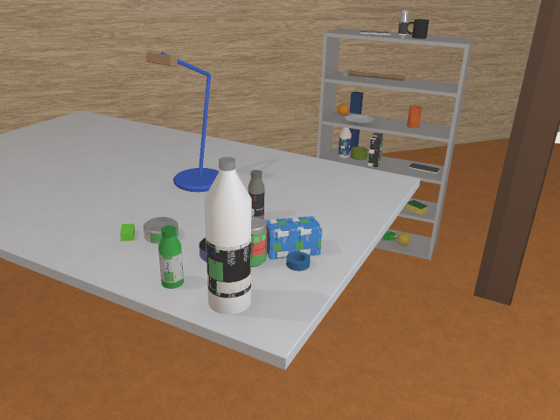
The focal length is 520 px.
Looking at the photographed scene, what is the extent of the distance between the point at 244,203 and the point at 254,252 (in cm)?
24.9

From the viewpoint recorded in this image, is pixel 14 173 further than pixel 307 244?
Yes

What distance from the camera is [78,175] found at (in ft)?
5.407

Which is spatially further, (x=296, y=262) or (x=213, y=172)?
(x=213, y=172)

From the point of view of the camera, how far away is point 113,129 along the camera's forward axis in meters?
2.088

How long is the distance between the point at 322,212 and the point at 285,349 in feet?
1.903

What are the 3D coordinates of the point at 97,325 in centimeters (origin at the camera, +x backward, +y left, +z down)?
(-230.9, 81.4, 51.3)

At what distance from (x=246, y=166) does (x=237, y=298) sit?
0.804 m

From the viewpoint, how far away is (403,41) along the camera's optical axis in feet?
8.146

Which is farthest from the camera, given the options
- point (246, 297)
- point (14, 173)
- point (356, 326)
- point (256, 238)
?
point (356, 326)

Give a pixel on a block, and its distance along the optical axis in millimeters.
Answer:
(127, 232), 1277 millimeters

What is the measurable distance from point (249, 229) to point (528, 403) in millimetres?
1565

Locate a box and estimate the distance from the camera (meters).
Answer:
(293, 236), 1.207 meters

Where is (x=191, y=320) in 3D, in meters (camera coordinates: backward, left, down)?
(-1.010, 0.173, 0.216)

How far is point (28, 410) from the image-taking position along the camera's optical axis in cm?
187.0

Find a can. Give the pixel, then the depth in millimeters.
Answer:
(155, 228), 1269 millimeters

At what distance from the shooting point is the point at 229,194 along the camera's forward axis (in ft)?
3.049

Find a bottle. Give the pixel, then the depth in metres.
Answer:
(256, 194), 1.359 metres

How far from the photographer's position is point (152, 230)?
126.1cm

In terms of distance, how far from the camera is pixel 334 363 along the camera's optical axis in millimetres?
2129

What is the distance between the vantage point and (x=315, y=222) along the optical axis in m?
1.238
